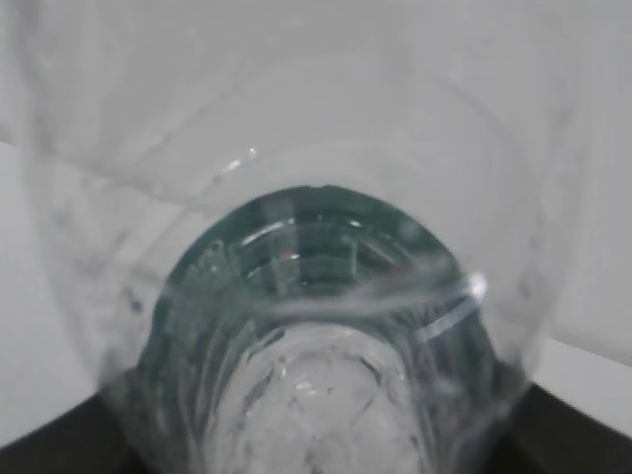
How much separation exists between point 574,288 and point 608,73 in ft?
0.623

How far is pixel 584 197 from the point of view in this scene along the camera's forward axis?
388 mm

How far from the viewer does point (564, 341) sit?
1.417 feet

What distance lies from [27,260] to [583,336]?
1.552ft

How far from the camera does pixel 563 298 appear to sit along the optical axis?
1.421 feet

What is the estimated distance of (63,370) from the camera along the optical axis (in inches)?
11.91

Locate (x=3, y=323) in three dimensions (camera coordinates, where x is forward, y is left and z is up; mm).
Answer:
(319, 206, -68)

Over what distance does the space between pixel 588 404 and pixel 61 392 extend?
37.2 centimetres

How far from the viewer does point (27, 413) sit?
27.7 centimetres

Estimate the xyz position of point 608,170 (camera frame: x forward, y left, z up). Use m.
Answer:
(0.363, -0.216, 0.037)

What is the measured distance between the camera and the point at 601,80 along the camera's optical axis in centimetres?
33.3

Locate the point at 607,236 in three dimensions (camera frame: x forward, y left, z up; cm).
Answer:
(39.3, -23.3, -1.4)

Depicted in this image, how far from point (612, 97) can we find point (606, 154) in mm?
43

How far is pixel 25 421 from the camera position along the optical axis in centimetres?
27.4

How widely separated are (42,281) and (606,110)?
0.418 meters

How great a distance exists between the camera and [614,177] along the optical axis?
365 mm

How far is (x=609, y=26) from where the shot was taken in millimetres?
328

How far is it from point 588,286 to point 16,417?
1.423 ft
